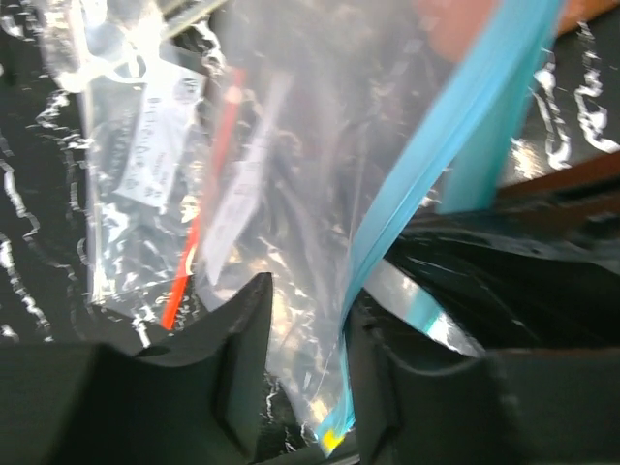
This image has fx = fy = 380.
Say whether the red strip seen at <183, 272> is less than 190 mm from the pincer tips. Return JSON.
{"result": false}

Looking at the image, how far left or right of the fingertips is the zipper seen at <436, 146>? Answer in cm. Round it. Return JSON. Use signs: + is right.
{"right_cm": 3}

